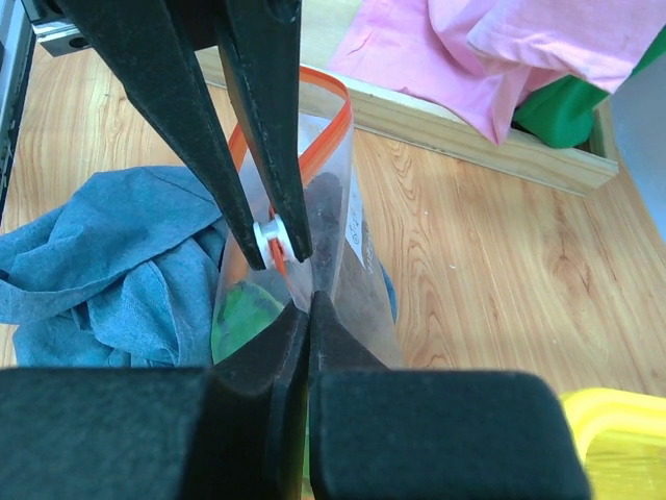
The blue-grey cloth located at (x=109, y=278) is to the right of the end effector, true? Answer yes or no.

No

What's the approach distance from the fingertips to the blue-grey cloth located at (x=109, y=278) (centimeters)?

6.6 cm

